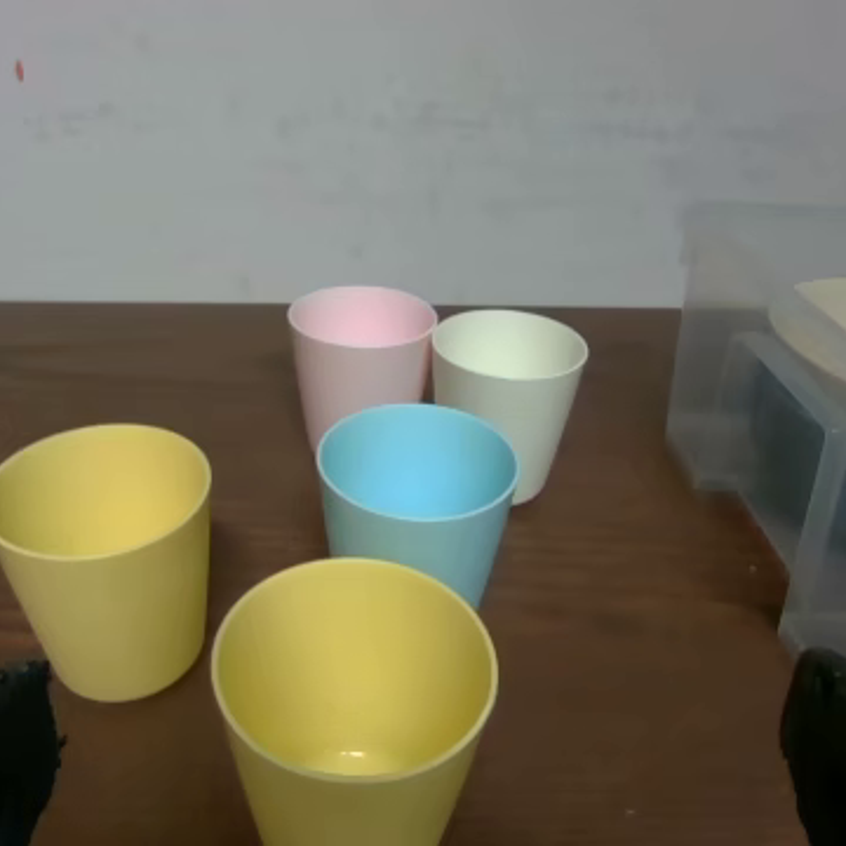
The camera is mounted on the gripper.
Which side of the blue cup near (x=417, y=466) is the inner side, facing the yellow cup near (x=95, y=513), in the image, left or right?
left
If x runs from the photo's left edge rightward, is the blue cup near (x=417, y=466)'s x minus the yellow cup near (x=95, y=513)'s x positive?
yes
